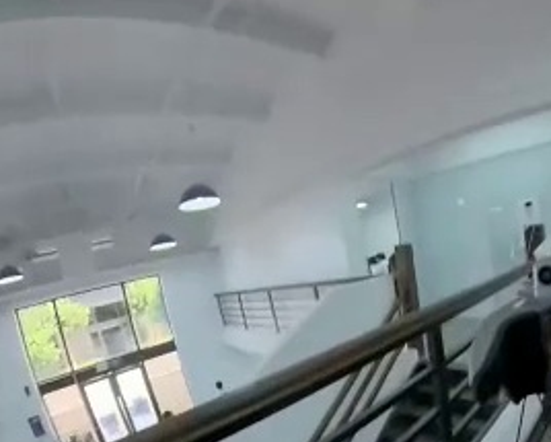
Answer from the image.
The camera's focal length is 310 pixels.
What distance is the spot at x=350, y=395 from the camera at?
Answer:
approx. 2.50 m
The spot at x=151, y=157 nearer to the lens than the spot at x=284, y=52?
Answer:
no
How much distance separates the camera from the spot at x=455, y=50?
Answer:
approx. 2.43 m
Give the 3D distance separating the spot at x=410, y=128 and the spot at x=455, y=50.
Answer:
approx. 0.84 m
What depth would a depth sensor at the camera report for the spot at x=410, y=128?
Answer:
approx. 2.91 m
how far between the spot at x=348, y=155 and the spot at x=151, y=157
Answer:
approx. 3.17 m
